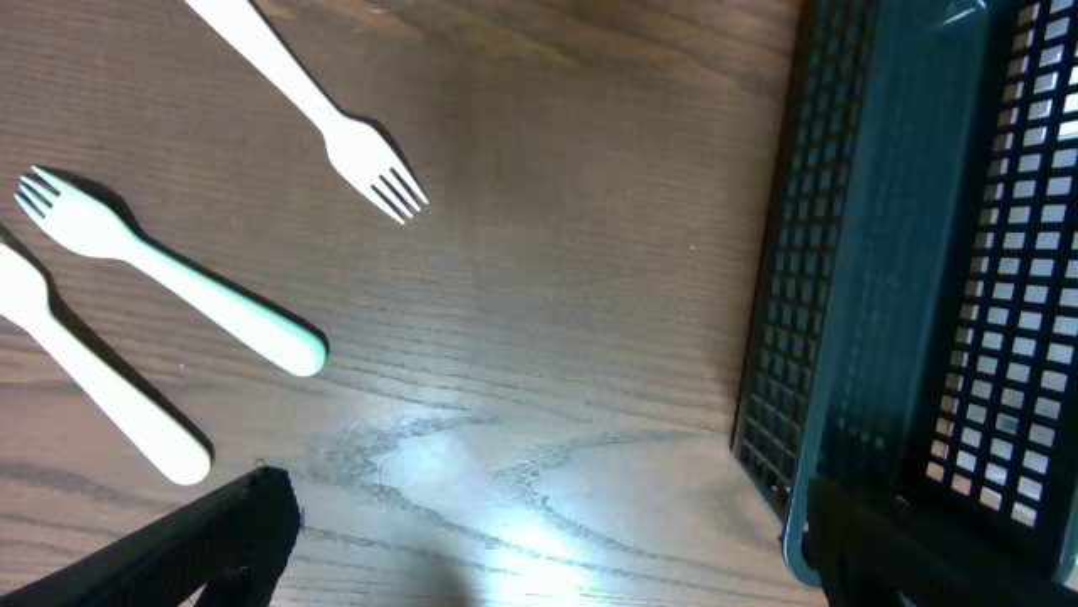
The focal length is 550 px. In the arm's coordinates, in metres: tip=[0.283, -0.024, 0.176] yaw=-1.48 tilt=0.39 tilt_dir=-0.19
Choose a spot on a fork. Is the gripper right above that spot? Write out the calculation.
Fork: pixel (69, 213)
Going straight down, the gripper lands at: (500, 338)
Offset right in the image ≈ -0.198 m
Offset up in the image ≈ 0.060 m
Image right, in the arm's axes = (cos(yaw), sin(yaw)) = (cos(-1.48), sin(-1.48)) = (0.091, -0.996)
Image up, in the arm's axes = (-sin(yaw), cos(yaw)) = (0.996, 0.091)
Move = offset right × image right + offset up × image up = -0.198 × (0.091, -0.996) + 0.060 × (0.996, 0.091) = (0.042, 0.203) m
Goal = tip + move = (0.283, -0.024) + (0.042, 0.203) = (0.325, 0.179) m
Distance to move = √(0.042² + 0.203²) = 0.207 m
Lined up (within 0.02 m)? 0.207 ≥ 0.02, so no
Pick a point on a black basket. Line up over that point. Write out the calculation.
Black basket: pixel (912, 378)
Going straight down, the gripper lands at: (500, 338)
Offset right in the image ≈ 0.227 m
Offset up in the image ≈ -0.023 m
Image right, in the arm's axes = (cos(yaw), sin(yaw)) = (cos(-1.48), sin(-1.48)) = (0.091, -0.996)
Image up, in the arm's axes = (-sin(yaw), cos(yaw)) = (0.996, 0.091)
Move = offset right × image right + offset up × image up = 0.227 × (0.091, -0.996) + (-0.023) × (0.996, 0.091) = (-0.002, -0.228) m
Goal = tip + move = (0.283, -0.024) + (-0.002, -0.228) = (0.281, -0.252) m
Distance to move = √((-0.002)² + (-0.228)²) = 0.228 m
Lined up before the move (within 0.02 m)? 0.228 ≥ 0.02, so no
